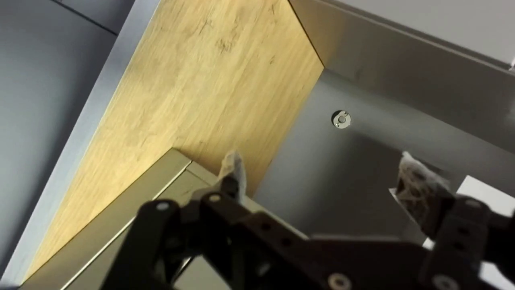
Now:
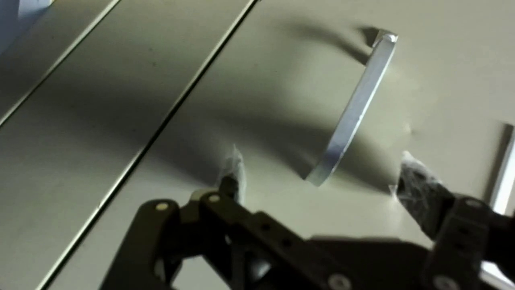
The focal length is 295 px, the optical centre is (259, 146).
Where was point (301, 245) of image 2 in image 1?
on the gripper
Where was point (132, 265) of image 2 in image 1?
on the gripper
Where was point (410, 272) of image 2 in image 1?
on the gripper
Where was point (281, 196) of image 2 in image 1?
out of view
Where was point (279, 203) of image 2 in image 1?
out of view
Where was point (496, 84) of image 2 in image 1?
out of view
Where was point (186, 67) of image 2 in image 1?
out of view
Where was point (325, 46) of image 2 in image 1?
out of view
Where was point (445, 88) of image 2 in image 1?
out of view
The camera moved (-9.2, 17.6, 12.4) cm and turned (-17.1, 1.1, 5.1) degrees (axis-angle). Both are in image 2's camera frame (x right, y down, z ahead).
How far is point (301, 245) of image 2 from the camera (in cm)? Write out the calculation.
In image 1: it moves with the camera, so can't triangulate
Estimated depth ≈ 8.3 cm
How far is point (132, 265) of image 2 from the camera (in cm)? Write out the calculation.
In image 1: it moves with the camera, so can't triangulate
Estimated depth ≈ 8.0 cm
